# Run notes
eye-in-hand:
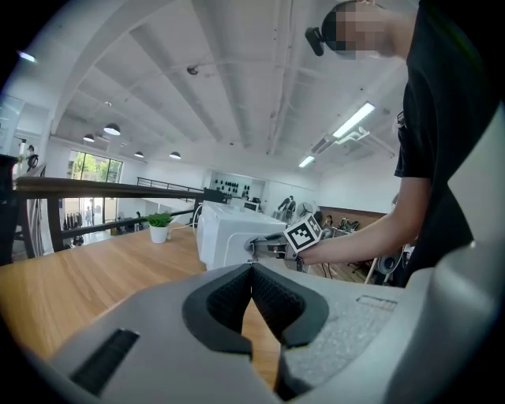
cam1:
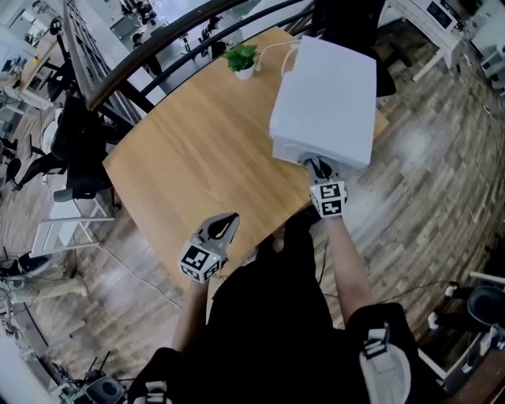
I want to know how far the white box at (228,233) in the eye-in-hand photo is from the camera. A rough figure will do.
0.4 m.
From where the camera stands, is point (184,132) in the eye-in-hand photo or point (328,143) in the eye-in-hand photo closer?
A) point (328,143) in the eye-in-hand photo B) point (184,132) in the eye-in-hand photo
A
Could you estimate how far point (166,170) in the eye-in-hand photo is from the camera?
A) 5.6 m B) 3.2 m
A
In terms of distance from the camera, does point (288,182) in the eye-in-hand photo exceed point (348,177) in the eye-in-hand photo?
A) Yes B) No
A
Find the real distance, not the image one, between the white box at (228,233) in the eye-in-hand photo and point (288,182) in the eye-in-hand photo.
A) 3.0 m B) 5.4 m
B
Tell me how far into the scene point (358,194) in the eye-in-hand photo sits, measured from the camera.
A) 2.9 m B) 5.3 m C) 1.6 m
A
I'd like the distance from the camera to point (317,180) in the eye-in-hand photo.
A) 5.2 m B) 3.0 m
A
